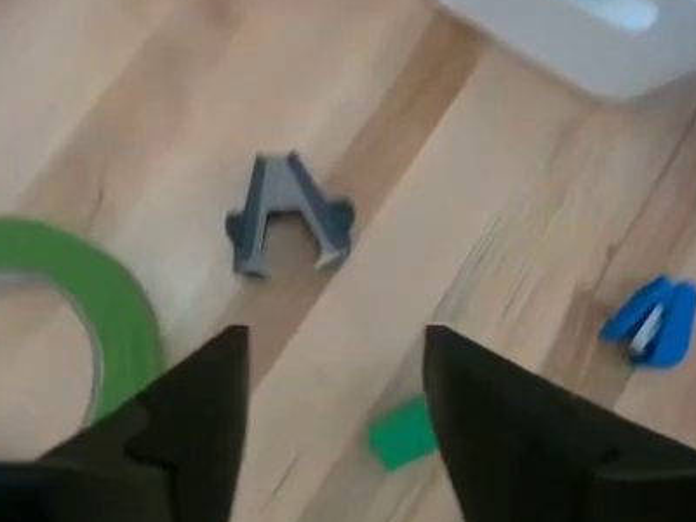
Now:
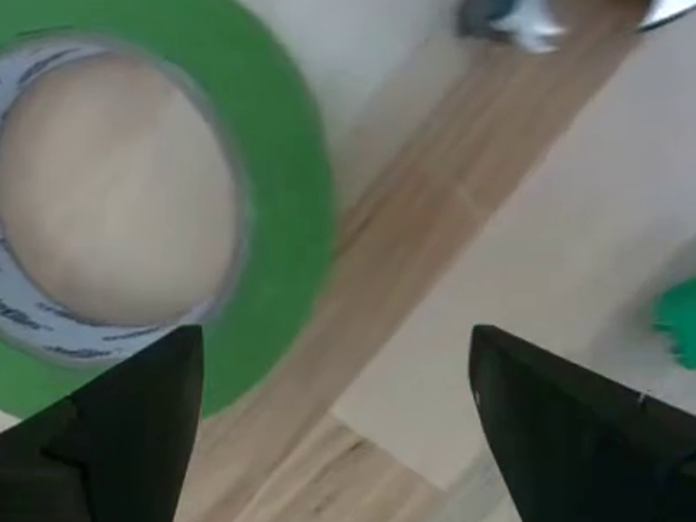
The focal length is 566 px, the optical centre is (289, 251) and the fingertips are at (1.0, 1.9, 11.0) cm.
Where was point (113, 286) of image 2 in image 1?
[2, 439]
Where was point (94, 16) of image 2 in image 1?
[19, 263]
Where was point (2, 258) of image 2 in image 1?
out of view
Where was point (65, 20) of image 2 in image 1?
out of view
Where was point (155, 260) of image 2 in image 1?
[35, 417]
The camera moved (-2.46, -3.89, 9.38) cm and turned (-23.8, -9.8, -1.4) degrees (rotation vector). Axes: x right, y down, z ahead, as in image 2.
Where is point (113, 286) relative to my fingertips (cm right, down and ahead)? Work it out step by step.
Same point in image 1: (2, 439)
Lens distortion: small
Corrected for the turn = (2, 439) rotated by (23.8, 9.8, 1.4) degrees = (124, 187)
Disparity in y = 187 - 286 = -99 px
Pixels from centre = 187 - 251 = -64 px
Depth = (focal length · move down - pixels from centre · move ahead) / disparity = (566 · (-3.89) - (-64) · 9.38) / (-99) = (-2201.74 - (-600.32)) / (-99) = -1601.42 / (-99) = 16.2 cm
Right of the camera = (x - centre x) · depth / focal length = (113 - 289) · 16.2 / 566 = -5.0 cm
Down from the camera = (y - centre y) · depth / focal length = (286 - 251) · 16.2 / 566 = 1.0 cm
From the fingertips = (right, down, depth) - fingertips = (-5.0, 1.0, 16.2) - (1.0, 1.9, 11.0) = (-6.0, -0.9, 5.2) cm
Is that point where the fingertips would close? no
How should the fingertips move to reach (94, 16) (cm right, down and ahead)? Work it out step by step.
Same point in image 1: (19, 263)
Lens distortion: small, but the parallax is too slight for a reliable depth
Estimated depth ≈ 12.9 cm
Right of the camera = (x - centre x) · depth / focal length = (94 - 289) · 12.9 / 566 = -4.4 cm
Down from the camera = (y - centre y) · depth / focal length = (16 - 251) · 12.9 / 566 = -5.4 cm
From the fingertips = (right, down, depth) - fingertips = (-4.4, -5.4, 12.9) - (1.0, 1.9, 11.0) = (-5.4, -7.3, 1.9) cm
Is that point where the fingertips would close? no
